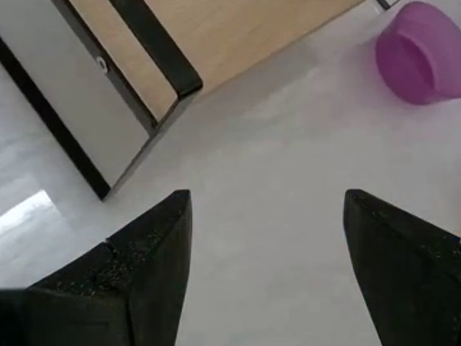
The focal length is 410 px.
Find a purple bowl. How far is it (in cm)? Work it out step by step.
Location: (424, 56)
Edges: (400, 10), (445, 99)
Span in pixels = √((445 − 400)² + (99 − 10)²) = 100 px
Physical span ≈ 11.3 cm
Distance = focal length × physical span ÷ span in pixels = 410 × 11.3 ÷ 100 = 46.3 cm
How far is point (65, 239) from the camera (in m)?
0.272
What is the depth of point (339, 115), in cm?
42.4
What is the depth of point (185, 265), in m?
0.094
